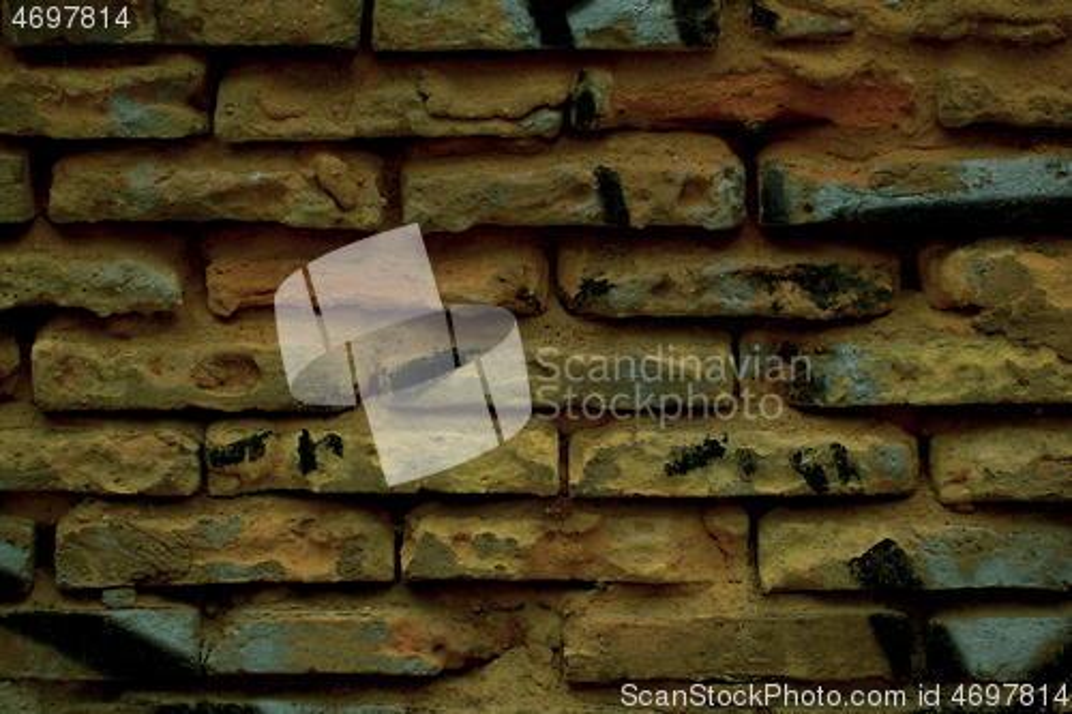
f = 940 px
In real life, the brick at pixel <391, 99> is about 230 mm long.
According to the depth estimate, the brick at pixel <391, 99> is 623 mm from the camera.
